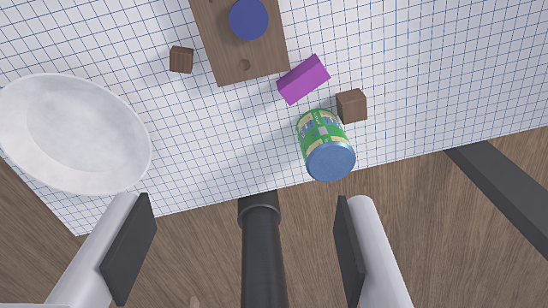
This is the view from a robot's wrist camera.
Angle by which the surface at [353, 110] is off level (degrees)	0 degrees
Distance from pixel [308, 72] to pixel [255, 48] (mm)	81 mm
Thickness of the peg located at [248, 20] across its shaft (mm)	50 mm
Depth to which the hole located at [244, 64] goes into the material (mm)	4 mm
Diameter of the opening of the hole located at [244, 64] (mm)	17 mm
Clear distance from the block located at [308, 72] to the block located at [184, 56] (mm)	126 mm
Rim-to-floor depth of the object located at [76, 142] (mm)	26 mm
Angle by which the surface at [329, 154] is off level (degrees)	0 degrees
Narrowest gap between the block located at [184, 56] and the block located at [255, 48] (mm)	19 mm
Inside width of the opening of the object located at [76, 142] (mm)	216 mm
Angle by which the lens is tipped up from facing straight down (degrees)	35 degrees
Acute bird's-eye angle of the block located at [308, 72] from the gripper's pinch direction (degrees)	37 degrees
